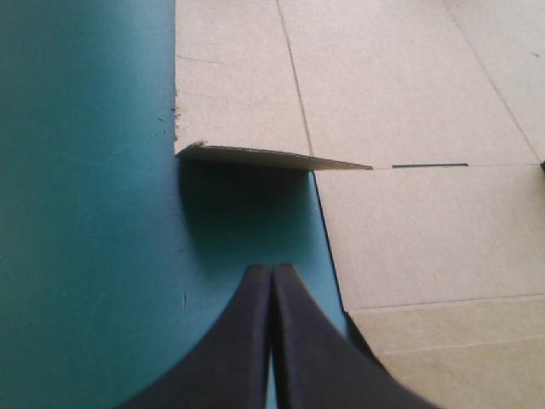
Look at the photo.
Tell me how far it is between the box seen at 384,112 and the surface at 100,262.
~0.229 m

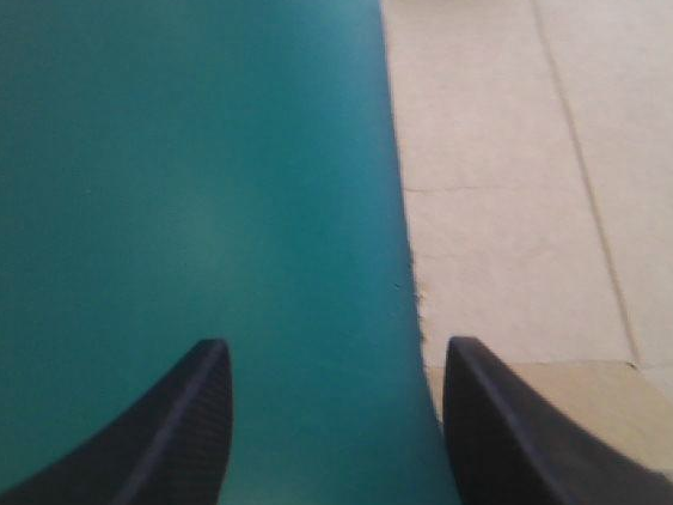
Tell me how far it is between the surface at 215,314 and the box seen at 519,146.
~0.197 m

